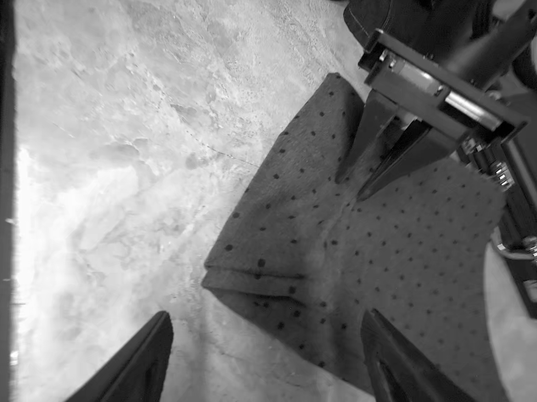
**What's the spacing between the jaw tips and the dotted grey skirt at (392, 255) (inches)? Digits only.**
6.6

